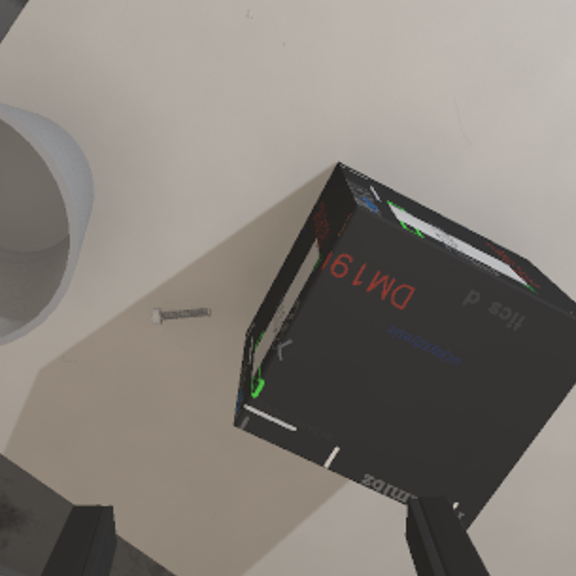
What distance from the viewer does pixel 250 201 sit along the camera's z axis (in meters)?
0.313

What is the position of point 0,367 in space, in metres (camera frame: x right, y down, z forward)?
(-0.136, 0.038, 0.337)

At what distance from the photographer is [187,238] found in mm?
318

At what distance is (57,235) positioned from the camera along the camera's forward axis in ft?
1.027

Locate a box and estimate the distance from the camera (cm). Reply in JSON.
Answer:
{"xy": [408, 350], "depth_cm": 23.9}

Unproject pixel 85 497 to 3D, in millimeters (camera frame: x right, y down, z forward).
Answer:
(-103, 106, 360)

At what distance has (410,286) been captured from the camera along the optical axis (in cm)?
23.2

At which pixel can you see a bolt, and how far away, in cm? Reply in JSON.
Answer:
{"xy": [180, 314], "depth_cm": 32.3}

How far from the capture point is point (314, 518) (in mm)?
364

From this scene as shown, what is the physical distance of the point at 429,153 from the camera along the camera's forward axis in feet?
1.008

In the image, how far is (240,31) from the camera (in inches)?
11.48

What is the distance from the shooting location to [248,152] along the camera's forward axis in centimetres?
30.7
